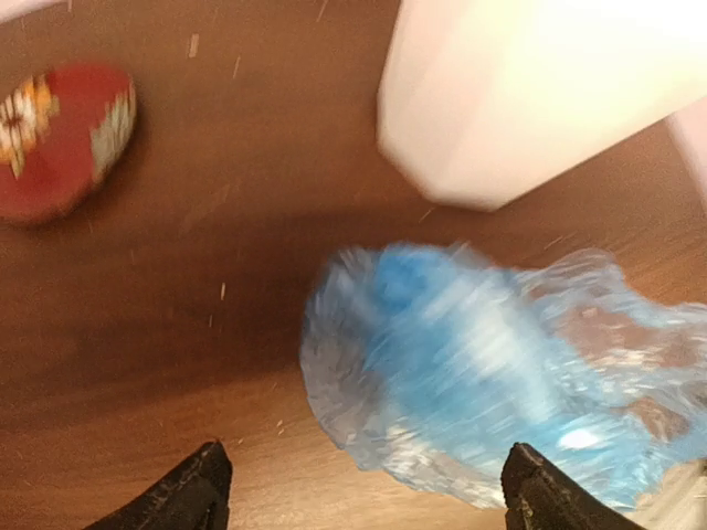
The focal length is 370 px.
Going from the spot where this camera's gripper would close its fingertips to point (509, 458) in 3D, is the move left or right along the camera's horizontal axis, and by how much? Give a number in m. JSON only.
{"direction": "right", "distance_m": 0.040}

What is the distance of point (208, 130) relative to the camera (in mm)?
259

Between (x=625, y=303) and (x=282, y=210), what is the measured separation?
33.6 cm

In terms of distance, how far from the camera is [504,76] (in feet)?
0.51

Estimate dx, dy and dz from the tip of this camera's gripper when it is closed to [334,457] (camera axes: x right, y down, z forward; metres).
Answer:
(-0.020, 0.066, 0.130)

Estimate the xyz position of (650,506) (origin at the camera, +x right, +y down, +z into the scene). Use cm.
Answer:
(30.1, 24.1, 25.6)

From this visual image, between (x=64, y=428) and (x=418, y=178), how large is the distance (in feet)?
1.06

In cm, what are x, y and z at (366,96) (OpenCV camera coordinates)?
(0.3, -15.6, 29.9)

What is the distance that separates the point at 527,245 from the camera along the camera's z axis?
298 millimetres

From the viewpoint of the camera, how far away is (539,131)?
178 millimetres

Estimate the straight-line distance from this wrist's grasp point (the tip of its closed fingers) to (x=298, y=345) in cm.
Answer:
15.0

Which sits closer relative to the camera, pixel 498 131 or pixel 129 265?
pixel 498 131

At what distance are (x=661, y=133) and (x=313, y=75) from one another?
0.54 meters

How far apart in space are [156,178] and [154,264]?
0.220ft

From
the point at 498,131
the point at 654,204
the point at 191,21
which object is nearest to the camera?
the point at 498,131

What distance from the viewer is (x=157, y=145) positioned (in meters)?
0.25

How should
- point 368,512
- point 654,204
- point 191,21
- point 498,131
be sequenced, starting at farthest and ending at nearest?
point 654,204
point 191,21
point 368,512
point 498,131

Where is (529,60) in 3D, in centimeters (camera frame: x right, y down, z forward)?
(7.6, -9.8, 13.8)

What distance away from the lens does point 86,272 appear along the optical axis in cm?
21.3

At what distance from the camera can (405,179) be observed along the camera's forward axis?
0.28 m

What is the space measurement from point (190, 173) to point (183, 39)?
0.16 metres

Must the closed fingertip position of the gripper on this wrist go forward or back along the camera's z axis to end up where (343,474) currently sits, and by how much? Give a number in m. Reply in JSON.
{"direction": "forward", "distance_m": 0.128}

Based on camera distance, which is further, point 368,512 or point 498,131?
point 368,512

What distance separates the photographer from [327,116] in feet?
0.94

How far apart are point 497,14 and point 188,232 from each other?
0.23 meters

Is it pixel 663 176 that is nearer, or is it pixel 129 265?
pixel 129 265

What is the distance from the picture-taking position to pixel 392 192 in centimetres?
28.0
